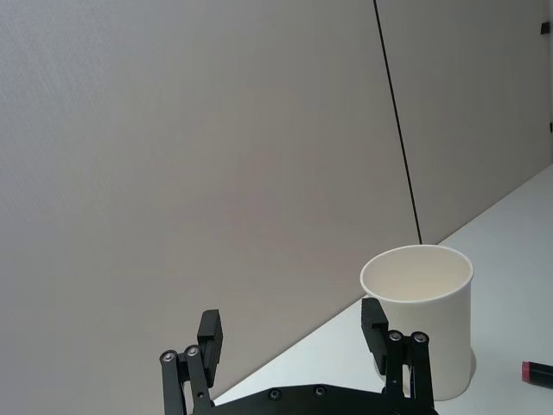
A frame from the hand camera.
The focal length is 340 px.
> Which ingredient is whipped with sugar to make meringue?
Egg whites
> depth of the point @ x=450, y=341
approximately 258mm
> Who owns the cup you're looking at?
I can't tell from the photo who the cup belongs to.
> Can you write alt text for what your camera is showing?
A black two-fingered gripper in front of a white cup on a white surface, with a black and red object at the right edge.
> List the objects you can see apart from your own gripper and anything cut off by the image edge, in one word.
Cup
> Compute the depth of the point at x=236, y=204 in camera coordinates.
approximately 349mm
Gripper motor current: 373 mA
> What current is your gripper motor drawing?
373 mA
